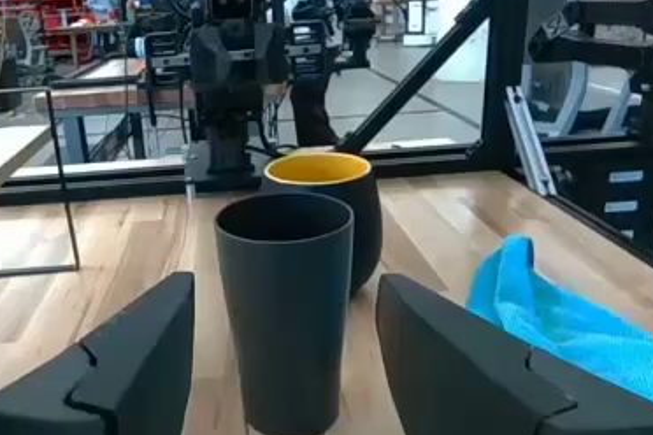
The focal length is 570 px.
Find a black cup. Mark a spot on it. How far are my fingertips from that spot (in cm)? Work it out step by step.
Where the fingertips would meet: pixel (297, 302), depth ≈ 11.0 cm
Black cup: pixel (301, 356), depth ≈ 30.6 cm
Ahead = object depth - fingertip depth = 30.6 - 11.0 = 19.6 cm
Right of the fingertips ≈ 2.0 cm
Down from the fingertips ≈ 6.4 cm
Straight-line distance = √(ahead² + right² + down²) = √(19.6² + 2.0² + 6.4²) = 20.7 cm
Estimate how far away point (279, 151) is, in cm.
77.8
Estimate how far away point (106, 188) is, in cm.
76.5
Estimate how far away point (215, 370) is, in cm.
39.9
